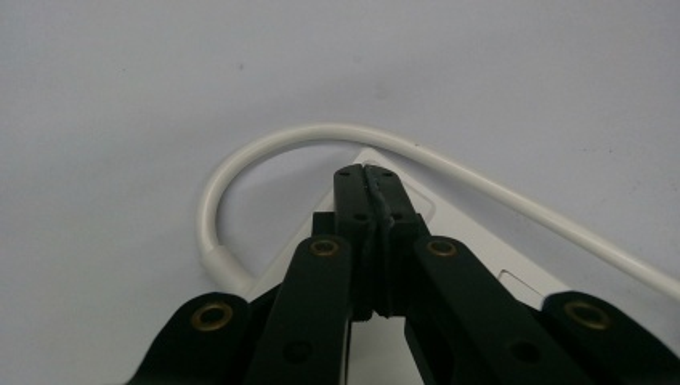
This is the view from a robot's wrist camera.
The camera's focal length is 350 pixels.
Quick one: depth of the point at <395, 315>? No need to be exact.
Roughly 8 cm.
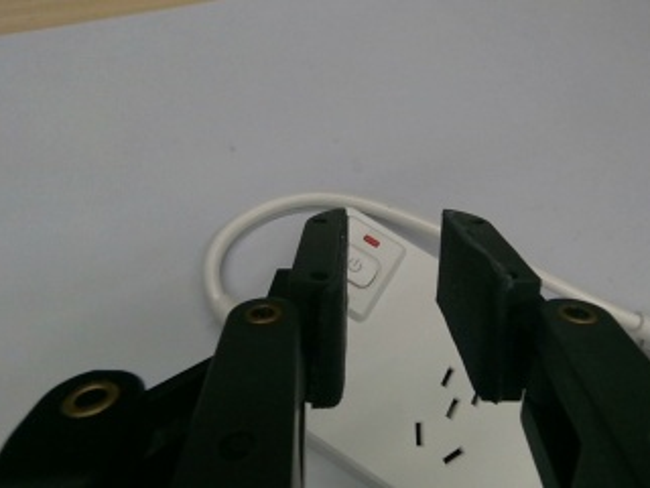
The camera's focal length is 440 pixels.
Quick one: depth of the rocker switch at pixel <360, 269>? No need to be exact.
Roughly 18 cm.
